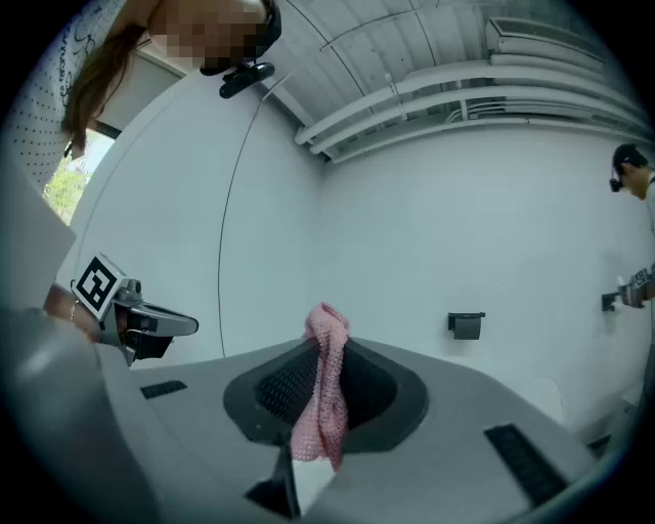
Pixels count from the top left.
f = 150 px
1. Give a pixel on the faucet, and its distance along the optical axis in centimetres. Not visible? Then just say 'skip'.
skip
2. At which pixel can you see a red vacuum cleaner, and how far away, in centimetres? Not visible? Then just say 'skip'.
skip
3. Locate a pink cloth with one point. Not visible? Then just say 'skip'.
x=321, y=394
